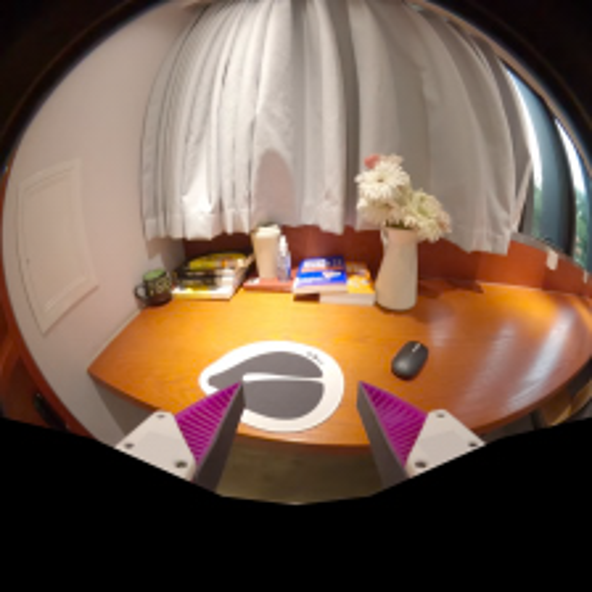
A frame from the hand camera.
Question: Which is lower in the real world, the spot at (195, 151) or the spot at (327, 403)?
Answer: the spot at (327, 403)

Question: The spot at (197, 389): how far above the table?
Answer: approx. 0.0 in

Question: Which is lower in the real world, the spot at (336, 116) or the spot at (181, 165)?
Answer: the spot at (181, 165)

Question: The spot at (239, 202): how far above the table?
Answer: approx. 10.8 in

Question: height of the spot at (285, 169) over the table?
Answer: approx. 13.9 in

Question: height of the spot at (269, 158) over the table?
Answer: approx. 15.3 in

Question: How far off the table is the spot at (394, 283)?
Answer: approx. 2.9 in

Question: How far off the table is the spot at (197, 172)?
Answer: approx. 14.8 in

